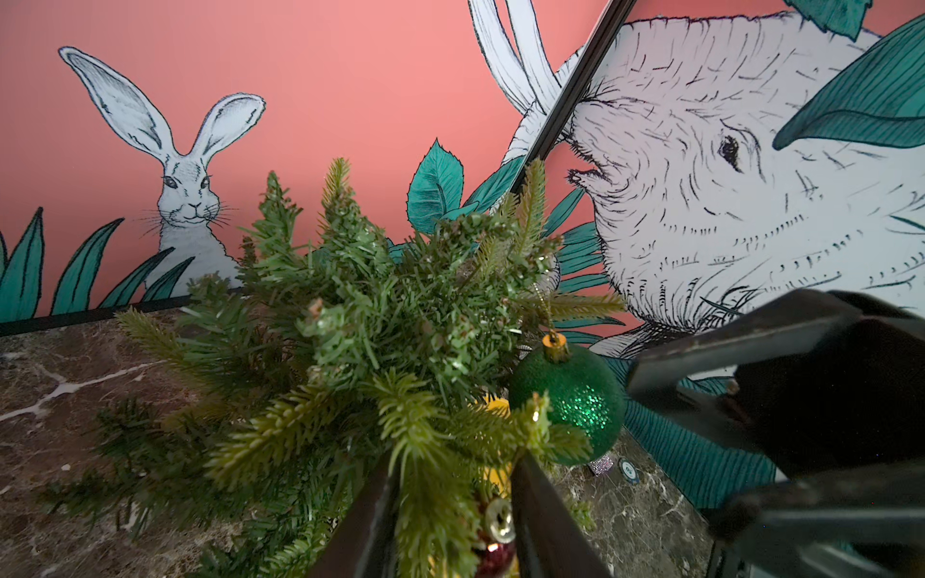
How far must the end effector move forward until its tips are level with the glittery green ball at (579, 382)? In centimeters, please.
5.5 cm.

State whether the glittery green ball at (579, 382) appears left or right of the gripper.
Right.

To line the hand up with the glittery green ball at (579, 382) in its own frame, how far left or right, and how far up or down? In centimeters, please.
Right by 6.0 cm, down by 2.2 cm.

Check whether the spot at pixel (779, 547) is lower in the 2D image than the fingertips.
Yes.

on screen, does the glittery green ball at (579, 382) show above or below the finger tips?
Above.

